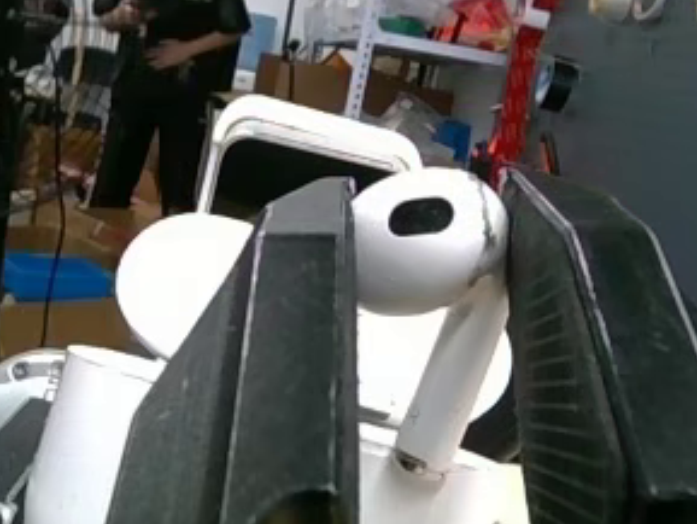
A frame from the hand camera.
### Estimate how far from the lens the spot at <408, 290> is. Answer in a sentence.
I'd estimate 9.5 centimeters.

### Work out how much farther the spot at <8, 15> lies from the camera than the spot at <338, 281> does. Tell me briefly.
Something like 102.5 centimeters.

### Give the depth of the spot at <244, 146> relative to the camera. Tell me briefly.
About 22.1 centimeters.

### Can you tell how far the spot at <239, 312> is from the camera? Tell me briefly.
About 7.1 centimeters.

### Tell me how far into the scene the spot at <642, 409> sits, measured from the camera. Answer in a sentence.
Its depth is about 6.3 centimeters.

